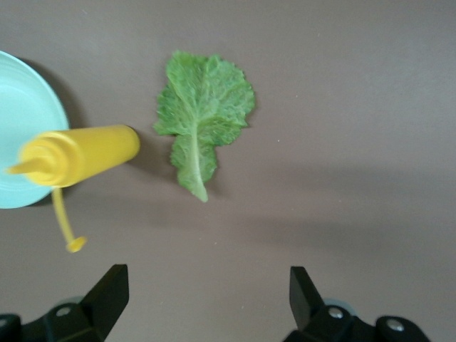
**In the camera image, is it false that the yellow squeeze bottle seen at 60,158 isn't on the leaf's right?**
no

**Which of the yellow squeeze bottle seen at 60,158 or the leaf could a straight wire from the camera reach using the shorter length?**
the yellow squeeze bottle

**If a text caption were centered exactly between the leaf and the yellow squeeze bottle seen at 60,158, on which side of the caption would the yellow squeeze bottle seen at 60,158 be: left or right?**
left

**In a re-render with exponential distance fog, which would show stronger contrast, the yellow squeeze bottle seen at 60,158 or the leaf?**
the yellow squeeze bottle

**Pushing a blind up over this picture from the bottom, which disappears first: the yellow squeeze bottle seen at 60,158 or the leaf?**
the yellow squeeze bottle

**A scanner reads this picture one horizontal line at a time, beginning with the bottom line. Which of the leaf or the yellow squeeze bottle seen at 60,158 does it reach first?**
the yellow squeeze bottle

